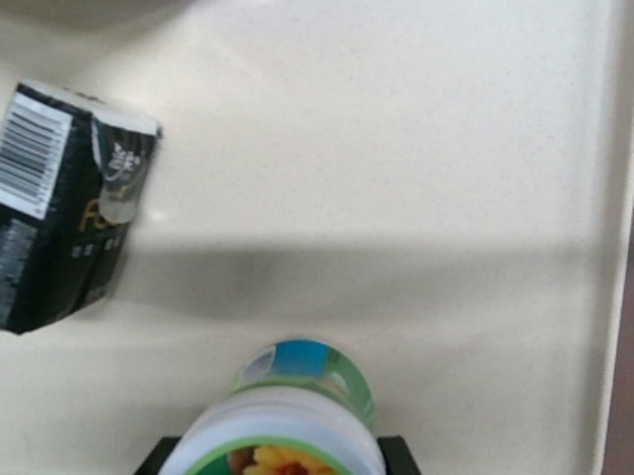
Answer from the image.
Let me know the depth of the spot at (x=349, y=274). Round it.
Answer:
21 cm.
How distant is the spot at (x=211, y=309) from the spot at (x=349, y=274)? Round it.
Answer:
6 cm.
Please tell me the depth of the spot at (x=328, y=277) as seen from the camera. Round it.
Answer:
21 cm.
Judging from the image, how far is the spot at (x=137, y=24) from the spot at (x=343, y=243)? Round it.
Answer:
11 cm.
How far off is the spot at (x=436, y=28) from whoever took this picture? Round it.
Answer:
20 cm.
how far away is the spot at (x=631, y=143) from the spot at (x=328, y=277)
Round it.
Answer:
12 cm.
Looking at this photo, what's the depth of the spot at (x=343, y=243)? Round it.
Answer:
21 cm.
